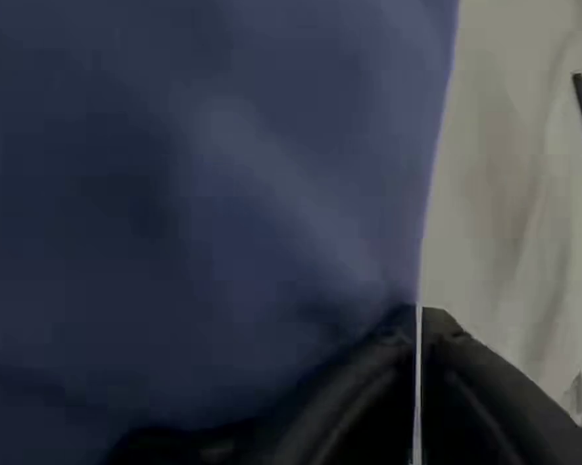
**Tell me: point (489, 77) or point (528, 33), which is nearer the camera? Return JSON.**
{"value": "point (489, 77)"}

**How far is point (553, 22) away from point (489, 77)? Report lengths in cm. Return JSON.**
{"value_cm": 22.9}

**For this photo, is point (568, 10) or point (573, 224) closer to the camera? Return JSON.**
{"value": "point (573, 224)"}

